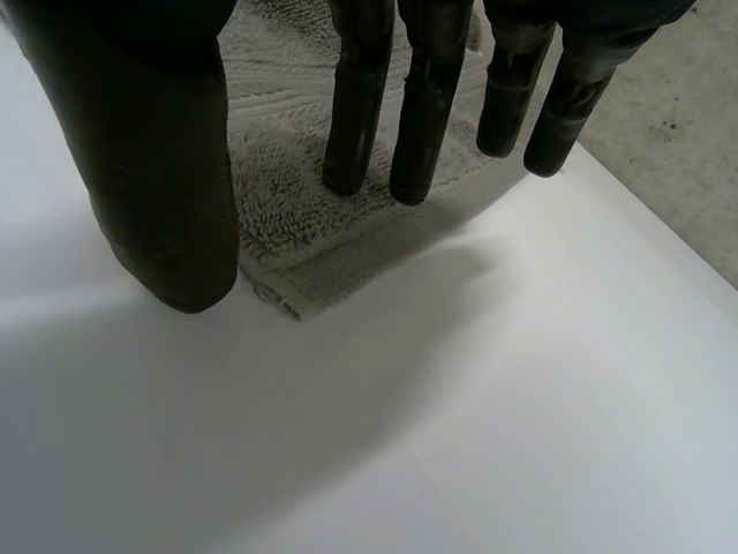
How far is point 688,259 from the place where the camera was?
465 millimetres

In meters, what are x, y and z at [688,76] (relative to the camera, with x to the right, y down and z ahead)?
(0.353, -0.214, 0.490)

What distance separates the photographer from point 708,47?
0.48 metres

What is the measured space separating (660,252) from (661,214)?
0.454 ft

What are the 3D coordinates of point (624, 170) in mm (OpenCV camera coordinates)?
(314, -125, 545)

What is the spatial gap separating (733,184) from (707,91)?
10.3 centimetres

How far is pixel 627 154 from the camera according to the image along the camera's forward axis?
0.54 meters

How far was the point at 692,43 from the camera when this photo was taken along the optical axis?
19.04 inches

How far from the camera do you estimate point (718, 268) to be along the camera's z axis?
501 mm

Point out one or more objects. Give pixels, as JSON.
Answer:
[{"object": "towel", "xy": [288, 195]}]

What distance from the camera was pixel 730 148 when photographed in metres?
0.48

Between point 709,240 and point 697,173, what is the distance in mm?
76

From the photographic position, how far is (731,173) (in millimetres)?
481

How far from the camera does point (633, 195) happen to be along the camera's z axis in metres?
0.53
